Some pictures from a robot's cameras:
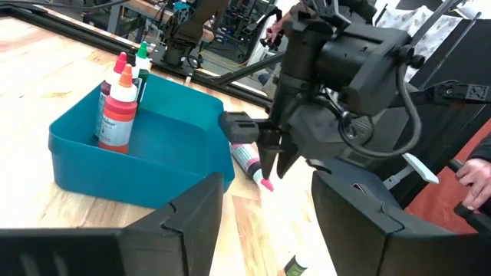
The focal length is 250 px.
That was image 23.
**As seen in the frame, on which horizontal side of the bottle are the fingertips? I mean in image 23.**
right

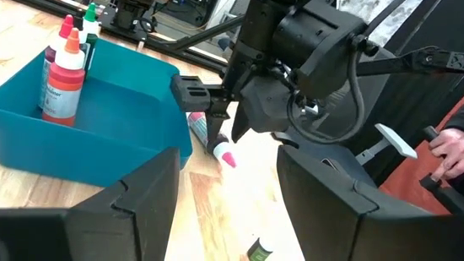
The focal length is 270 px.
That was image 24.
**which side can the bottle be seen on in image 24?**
left

